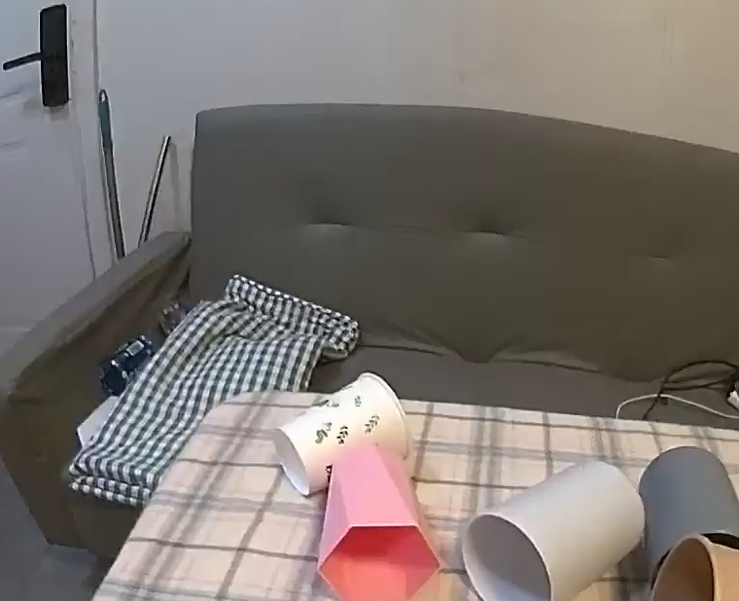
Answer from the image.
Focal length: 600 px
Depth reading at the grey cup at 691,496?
31.5 centimetres.
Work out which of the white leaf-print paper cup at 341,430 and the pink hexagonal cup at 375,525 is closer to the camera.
The pink hexagonal cup.
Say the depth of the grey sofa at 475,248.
106.1 centimetres.
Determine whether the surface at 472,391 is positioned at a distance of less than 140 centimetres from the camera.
Yes.
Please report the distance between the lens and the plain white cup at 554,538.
28.4 centimetres.
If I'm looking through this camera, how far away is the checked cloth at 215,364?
91.9 centimetres.
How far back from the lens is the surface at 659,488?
34.4 centimetres.
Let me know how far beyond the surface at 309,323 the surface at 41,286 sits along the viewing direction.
37.3 centimetres.
